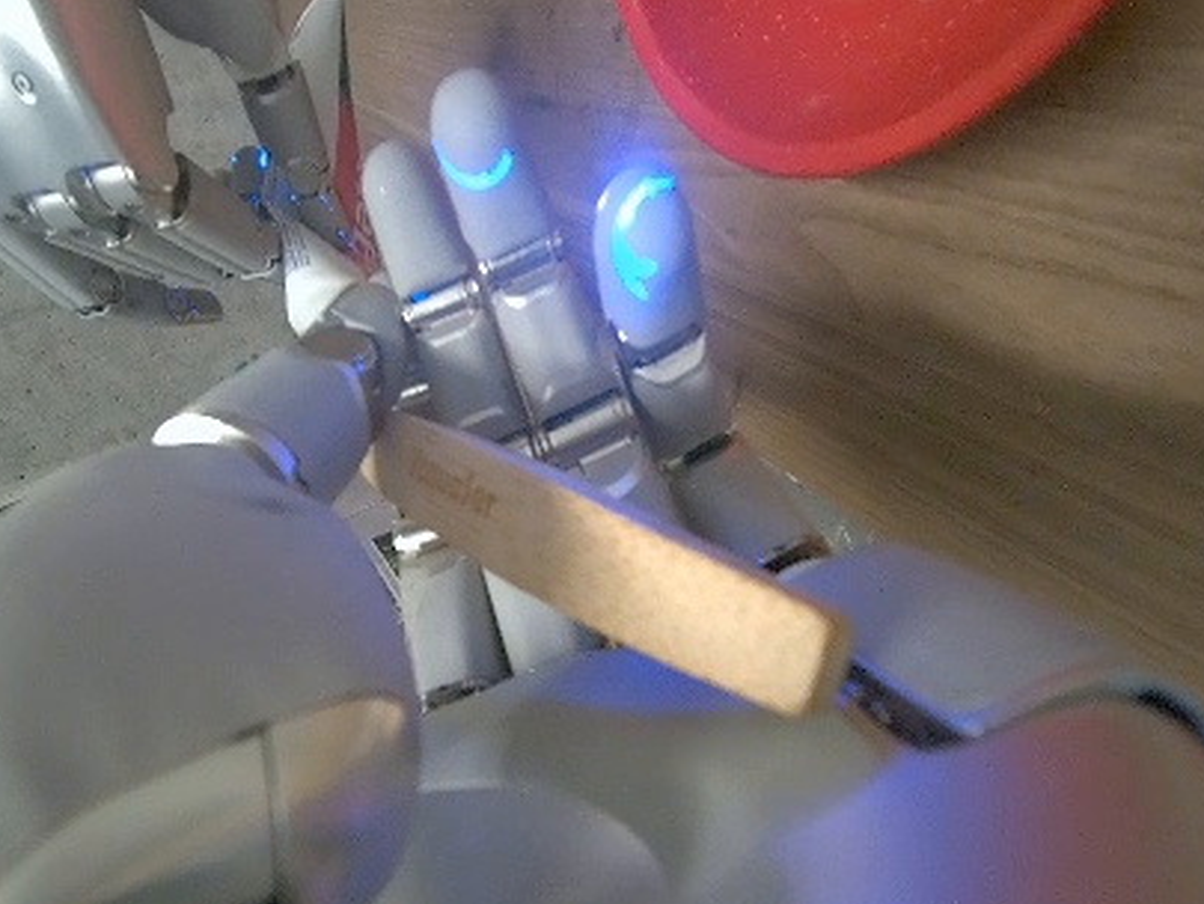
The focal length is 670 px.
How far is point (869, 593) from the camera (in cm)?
7.8
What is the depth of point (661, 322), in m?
0.112
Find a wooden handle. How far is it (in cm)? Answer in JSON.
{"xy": [670, 599], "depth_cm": 7.7}
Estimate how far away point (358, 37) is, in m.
0.545
